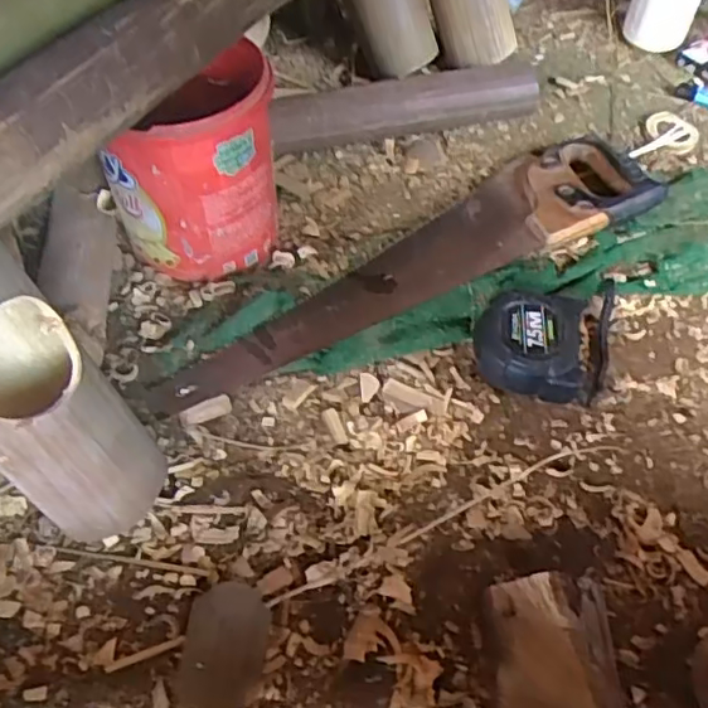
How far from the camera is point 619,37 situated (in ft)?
2.929

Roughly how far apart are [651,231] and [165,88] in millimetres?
440

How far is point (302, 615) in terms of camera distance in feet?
1.474

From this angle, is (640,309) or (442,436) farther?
(640,309)

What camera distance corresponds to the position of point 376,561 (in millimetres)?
470

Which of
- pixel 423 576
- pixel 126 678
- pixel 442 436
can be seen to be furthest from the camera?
pixel 442 436

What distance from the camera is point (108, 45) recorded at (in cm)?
41.4

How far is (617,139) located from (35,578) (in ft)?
2.230

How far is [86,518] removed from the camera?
17.14 inches

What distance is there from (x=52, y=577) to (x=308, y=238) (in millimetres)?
346

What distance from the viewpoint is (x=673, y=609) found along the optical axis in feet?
1.537

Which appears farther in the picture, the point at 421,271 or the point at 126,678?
the point at 421,271

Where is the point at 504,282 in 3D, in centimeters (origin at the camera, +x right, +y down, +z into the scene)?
(12.5, -5.9, 59.9)

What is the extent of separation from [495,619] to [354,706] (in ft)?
0.315

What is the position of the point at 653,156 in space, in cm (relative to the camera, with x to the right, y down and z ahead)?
(30.9, -20.4, 74.8)

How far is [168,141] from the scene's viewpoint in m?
0.487

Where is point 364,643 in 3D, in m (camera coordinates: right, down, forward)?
(0.006, 0.175, 0.437)

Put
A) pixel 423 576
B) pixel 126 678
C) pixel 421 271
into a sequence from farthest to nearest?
pixel 421 271 > pixel 423 576 > pixel 126 678

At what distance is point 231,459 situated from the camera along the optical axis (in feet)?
1.704

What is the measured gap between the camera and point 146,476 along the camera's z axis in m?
0.454

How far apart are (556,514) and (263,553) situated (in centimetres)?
20.3

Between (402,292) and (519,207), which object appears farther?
(519,207)

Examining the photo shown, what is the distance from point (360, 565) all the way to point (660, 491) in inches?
8.90
